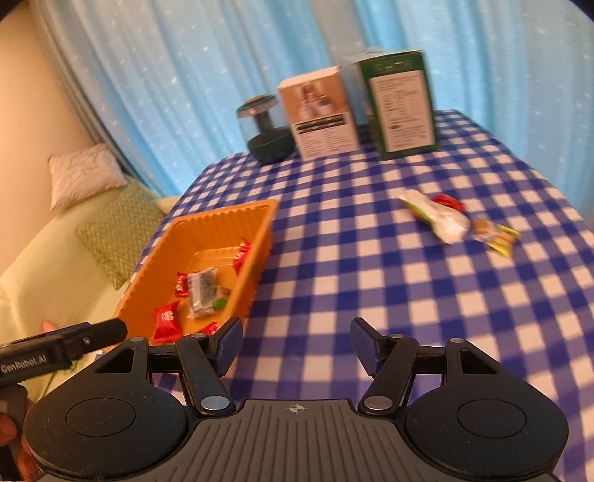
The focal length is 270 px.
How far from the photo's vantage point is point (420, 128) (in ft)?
1.45

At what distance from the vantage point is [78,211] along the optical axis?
40.83 inches

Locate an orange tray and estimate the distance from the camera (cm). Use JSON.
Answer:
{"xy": [260, 237], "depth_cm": 34.5}

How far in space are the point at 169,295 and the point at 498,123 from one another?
3.129 feet

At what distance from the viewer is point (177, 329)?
1.157 ft

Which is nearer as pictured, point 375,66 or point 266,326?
point 266,326

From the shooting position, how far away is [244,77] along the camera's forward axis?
778mm

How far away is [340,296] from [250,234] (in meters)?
0.19

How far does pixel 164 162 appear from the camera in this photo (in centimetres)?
124.6

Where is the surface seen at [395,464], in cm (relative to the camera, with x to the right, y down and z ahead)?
(1.7, 3.6, 3.6)

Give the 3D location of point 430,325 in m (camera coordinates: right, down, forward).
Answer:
(0.136, 0.070, 0.253)

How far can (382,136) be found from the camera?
46.3cm

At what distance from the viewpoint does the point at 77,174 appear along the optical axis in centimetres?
103.5

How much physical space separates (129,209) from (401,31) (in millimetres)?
1297

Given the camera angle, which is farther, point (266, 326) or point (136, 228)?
point (136, 228)

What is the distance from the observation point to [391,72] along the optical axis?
376 mm

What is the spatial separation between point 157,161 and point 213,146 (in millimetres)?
428

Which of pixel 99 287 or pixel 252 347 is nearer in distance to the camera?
pixel 252 347
